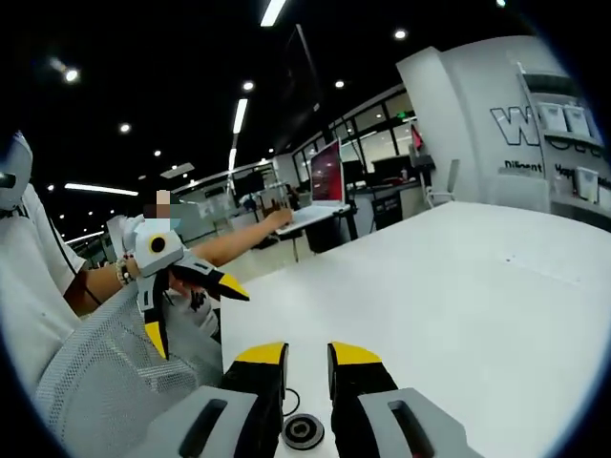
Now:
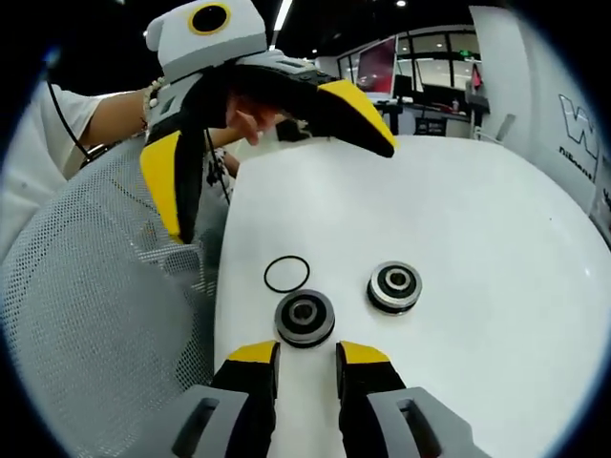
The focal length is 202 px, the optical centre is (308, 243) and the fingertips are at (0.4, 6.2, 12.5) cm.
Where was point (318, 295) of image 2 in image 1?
[309, 416]
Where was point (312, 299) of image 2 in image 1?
[306, 420]
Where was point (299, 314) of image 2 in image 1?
[297, 430]
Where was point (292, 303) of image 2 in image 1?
[292, 424]
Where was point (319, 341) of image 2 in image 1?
[314, 445]
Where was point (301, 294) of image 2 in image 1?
[297, 417]
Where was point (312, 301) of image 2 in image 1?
[306, 421]
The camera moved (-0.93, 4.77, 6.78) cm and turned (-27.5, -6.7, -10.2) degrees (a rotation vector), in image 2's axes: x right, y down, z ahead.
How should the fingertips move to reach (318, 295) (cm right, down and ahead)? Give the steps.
Same point in image 1: (309, 416)
Lens distortion: too large to triangulate
Depth ≈ 14.2 cm
Right of the camera = (x - centre x) × depth / focal length = (318 - 308) × 14.2 / 202 = 0.7 cm
Down from the camera = (y - centre y) × depth / focal length = (295 - 243) × 14.2 / 202 = 3.7 cm
From the fingertips = (right, down, depth) - fingertips = (0.7, 3.7, 14.2) - (0.4, 6.2, 12.5) = (0.3, -2.5, 1.7) cm
Is that point where the fingertips would close? no
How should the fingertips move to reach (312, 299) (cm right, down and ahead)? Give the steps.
Same point in image 1: (306, 420)
Lens distortion: too large to triangulate
Depth ≈ 14.0 cm
Right of the camera = (x - centre x) × depth / focal length = (312 - 308) × 14.0 / 202 = 0.3 cm
Down from the camera = (y - centre y) × depth / focal length = (299 - 243) × 14.0 / 202 = 3.9 cm
From the fingertips = (right, down, depth) - fingertips = (0.3, 3.9, 14.0) - (0.4, 6.2, 12.5) = (-0.1, -2.3, 1.5) cm
Is that point where the fingertips would close? no
